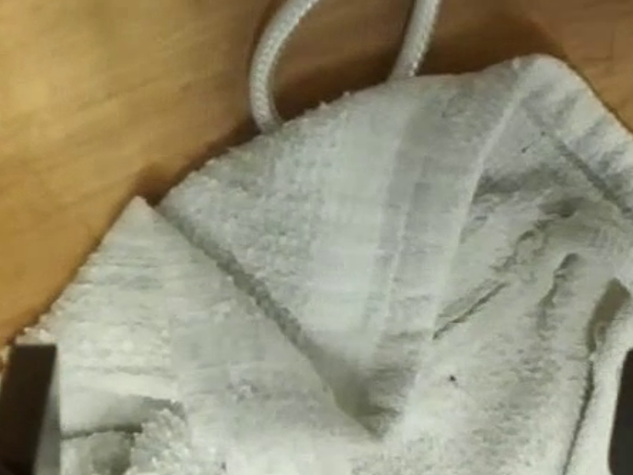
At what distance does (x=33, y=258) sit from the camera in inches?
10.94

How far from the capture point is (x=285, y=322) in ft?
0.895

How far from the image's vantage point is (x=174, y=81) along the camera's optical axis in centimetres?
25.9

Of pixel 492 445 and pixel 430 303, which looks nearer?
pixel 430 303

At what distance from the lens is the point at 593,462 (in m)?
0.294

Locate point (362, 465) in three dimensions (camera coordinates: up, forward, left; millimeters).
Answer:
(-61, 286, -11)

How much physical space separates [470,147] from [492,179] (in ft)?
0.065

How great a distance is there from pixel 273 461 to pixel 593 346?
87mm

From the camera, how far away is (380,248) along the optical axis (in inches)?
10.42

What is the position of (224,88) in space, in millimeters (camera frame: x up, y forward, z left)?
(37, 261, 23)

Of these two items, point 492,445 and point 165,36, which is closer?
point 165,36

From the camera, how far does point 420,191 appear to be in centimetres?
25.8

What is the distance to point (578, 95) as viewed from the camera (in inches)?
10.29

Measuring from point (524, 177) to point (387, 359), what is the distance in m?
0.057

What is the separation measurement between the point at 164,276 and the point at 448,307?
0.073 m

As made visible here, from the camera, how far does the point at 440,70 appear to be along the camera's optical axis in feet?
0.863
